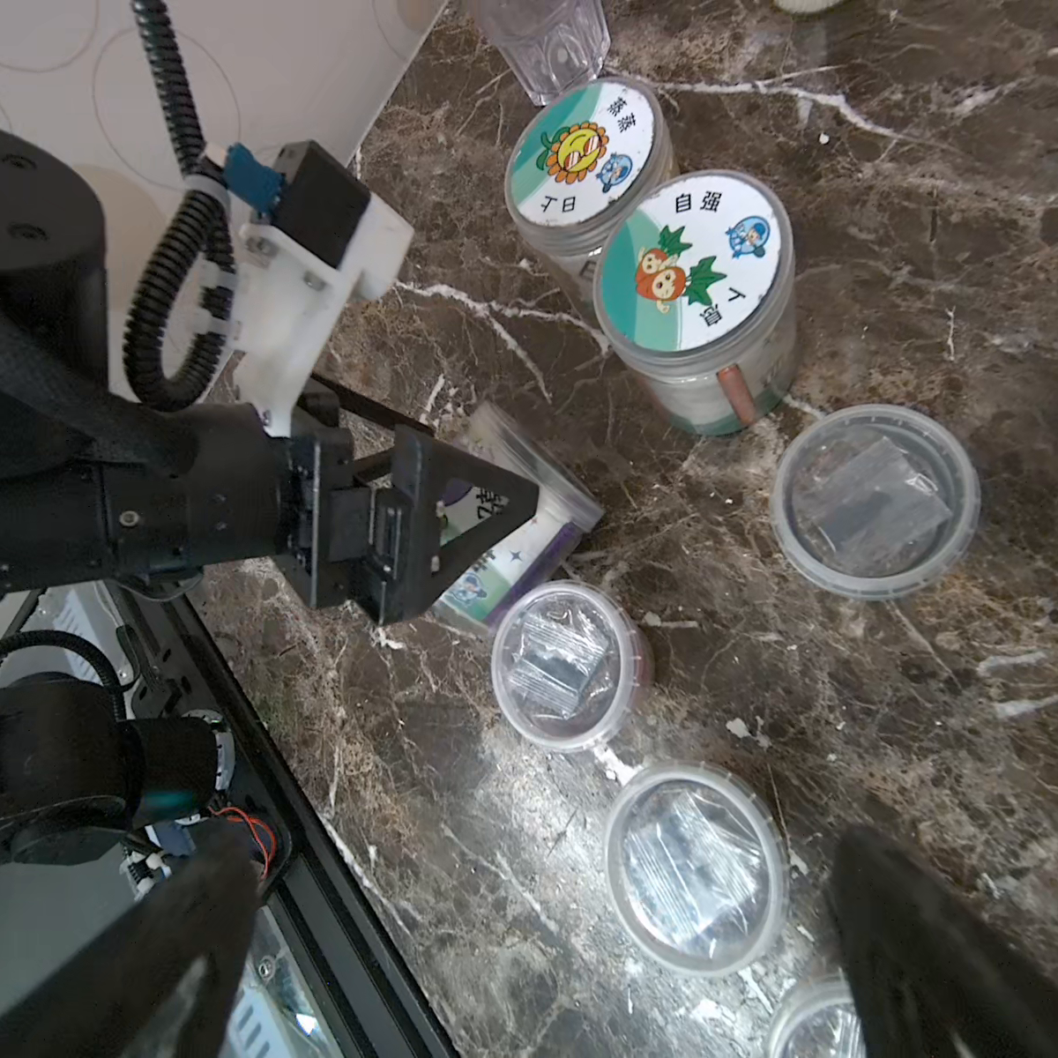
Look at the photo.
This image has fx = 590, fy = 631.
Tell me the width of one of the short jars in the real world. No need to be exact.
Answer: 0.07 m or so.
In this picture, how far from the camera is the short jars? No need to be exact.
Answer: The depth is 0.22 m.
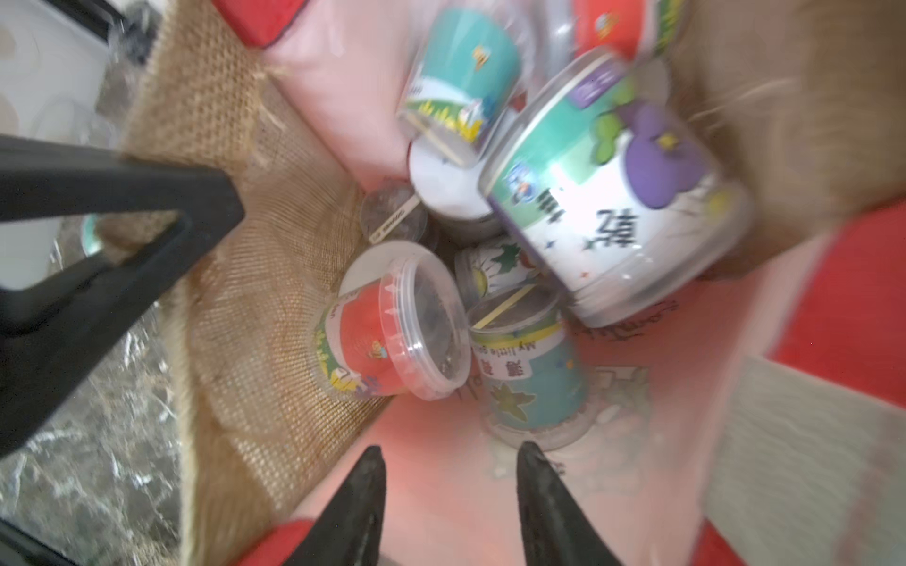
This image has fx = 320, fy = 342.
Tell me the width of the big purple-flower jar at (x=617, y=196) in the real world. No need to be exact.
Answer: 0.09 m or so.
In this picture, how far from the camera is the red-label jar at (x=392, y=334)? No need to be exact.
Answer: The depth is 0.14 m.
